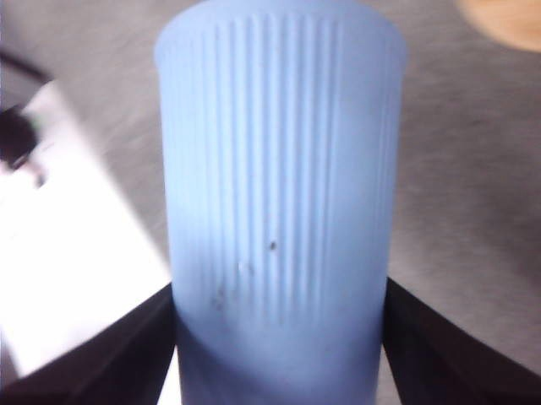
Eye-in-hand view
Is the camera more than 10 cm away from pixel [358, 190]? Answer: no
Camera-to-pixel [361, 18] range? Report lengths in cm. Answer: Relative to the camera, pixel [361, 18] sits at a depth of 7.7 cm.
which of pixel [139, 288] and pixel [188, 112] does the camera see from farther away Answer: In this photo, of pixel [139, 288] and pixel [188, 112], the more distant one is pixel [139, 288].
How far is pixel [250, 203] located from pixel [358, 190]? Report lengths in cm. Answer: The real-world distance between pixel [250, 203] and pixel [358, 190] is approximately 2.4 cm.
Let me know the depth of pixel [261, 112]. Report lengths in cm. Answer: The depth of pixel [261, 112] is 7.5 cm.
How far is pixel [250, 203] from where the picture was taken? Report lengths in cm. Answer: From where the picture was taken, pixel [250, 203] is about 7.8 cm away.
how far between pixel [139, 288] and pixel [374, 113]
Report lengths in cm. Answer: distance from pixel [139, 288] to pixel [374, 113] is roughly 31.7 cm
